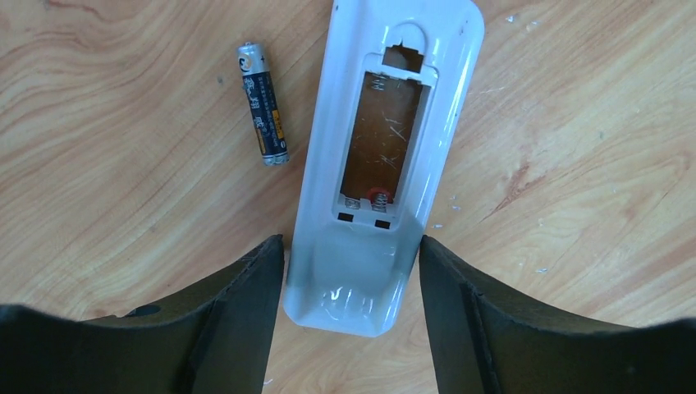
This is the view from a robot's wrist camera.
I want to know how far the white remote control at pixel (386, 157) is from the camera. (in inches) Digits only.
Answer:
5.1
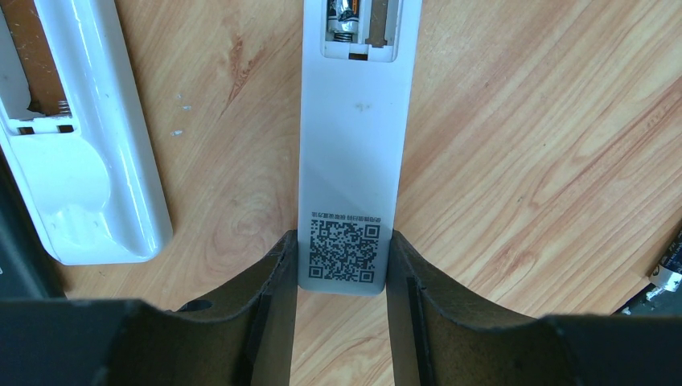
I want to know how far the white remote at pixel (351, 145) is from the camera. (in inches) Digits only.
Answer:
4.5
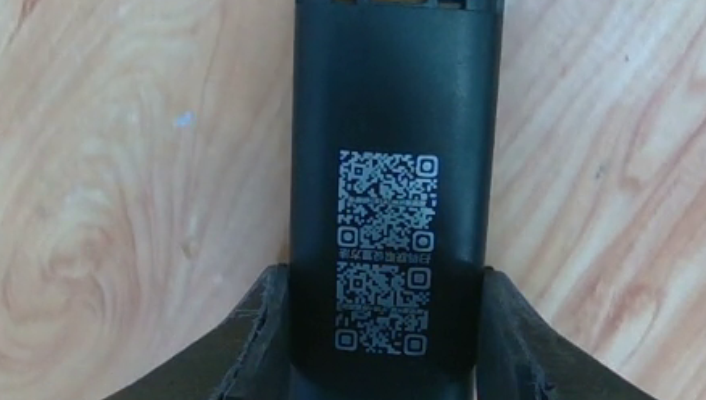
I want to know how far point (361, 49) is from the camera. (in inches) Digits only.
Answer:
5.1
